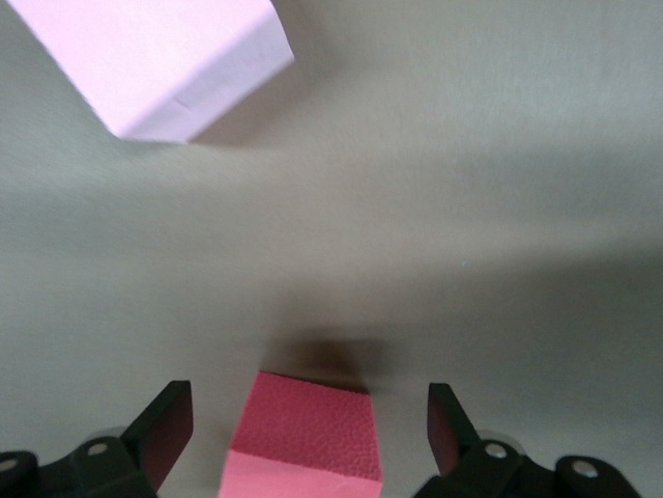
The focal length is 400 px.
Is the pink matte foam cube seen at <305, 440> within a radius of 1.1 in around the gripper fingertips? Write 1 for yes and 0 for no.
1

